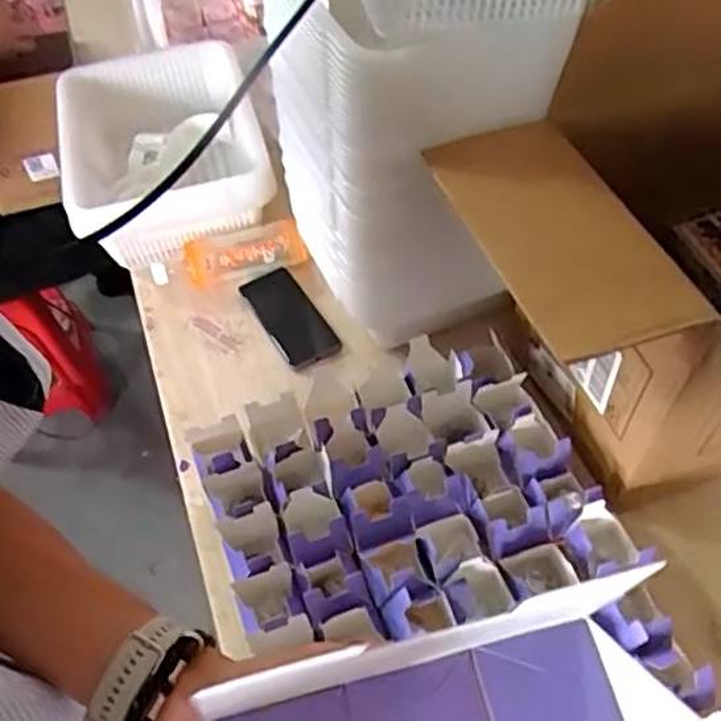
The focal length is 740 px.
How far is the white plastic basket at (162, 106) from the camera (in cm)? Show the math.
Edges: (105, 60), (166, 258)
Real size across the view ≈ 30.2 cm
Size in pixels = √((166 - 105)² + (258 - 60)²) = 207 px
Distance = focal length · real size / size in pixels = 740 · 30.2 / 207 = 108.0 cm
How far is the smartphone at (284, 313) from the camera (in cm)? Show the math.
Edges: (260, 275), (320, 361)
Real size across the view ≈ 13.7 cm
Size in pixels = √((320 - 260)² + (361 - 275)²) = 105 px
Distance = focal length · real size / size in pixels = 740 · 13.7 / 105 = 96.6 cm
